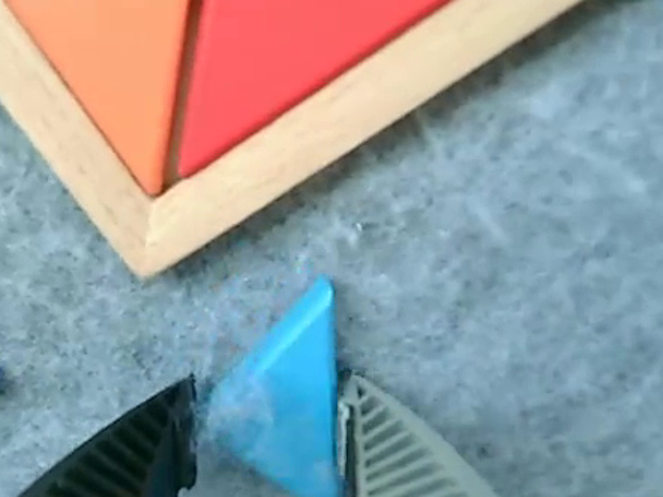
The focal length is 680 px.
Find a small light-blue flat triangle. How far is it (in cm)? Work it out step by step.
Pixel: (279, 418)
Opposite edges: (207, 401), (336, 397)
Size in pixels = sqrt((336 - 207)^2 + (401 - 397)^2) = 129 px
Actual size: about 2.3 cm
Depth = focal length * actual size / size in pixels = 680 * 2.3 / 129 = 12.1 cm
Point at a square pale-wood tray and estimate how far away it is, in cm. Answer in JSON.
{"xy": [257, 162], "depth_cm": 9.8}
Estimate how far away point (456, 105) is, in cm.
10.2
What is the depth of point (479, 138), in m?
0.103
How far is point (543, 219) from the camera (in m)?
0.107
